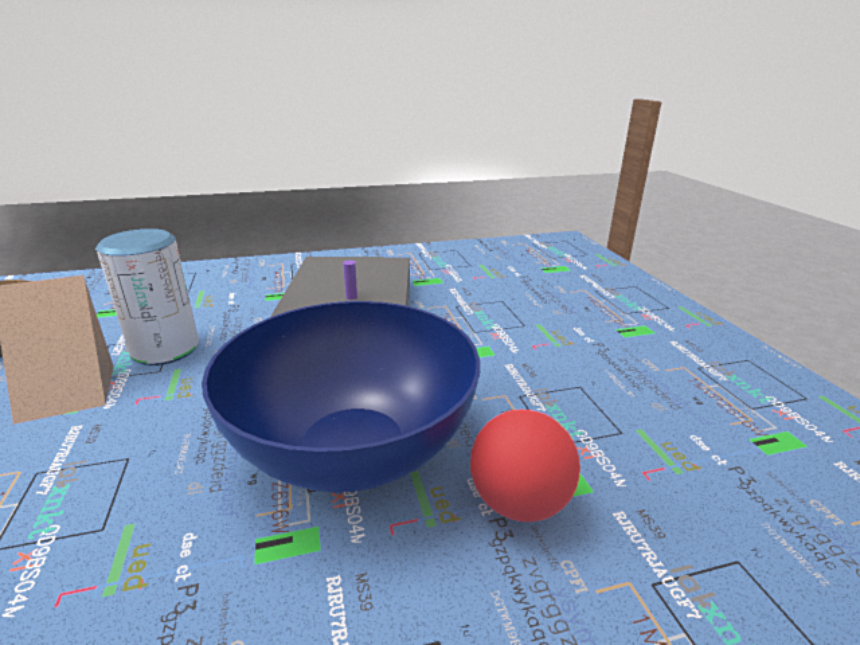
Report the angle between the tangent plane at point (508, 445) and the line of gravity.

54°

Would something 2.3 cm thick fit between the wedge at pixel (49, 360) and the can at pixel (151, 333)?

No

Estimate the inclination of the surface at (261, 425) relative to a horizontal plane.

47°

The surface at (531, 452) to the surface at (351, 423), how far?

17.3 cm

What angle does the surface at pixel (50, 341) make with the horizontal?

55°

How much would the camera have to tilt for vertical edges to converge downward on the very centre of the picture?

62°

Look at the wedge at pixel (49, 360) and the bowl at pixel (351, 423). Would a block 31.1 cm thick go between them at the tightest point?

No

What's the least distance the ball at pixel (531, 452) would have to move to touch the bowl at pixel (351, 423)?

1.4 cm

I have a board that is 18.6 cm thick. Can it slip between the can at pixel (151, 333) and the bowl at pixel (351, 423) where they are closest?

No

